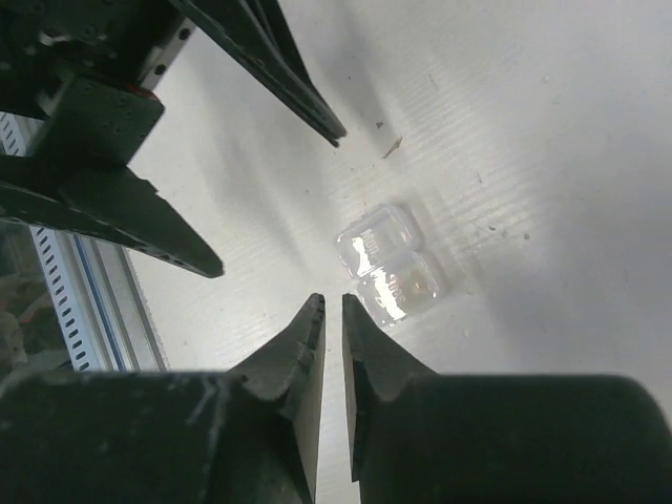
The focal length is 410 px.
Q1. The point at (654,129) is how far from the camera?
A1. 0.178 meters

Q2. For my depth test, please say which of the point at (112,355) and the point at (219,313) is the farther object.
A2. the point at (112,355)

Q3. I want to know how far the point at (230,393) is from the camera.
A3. 0.038 meters

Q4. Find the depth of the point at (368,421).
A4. 0.062 meters

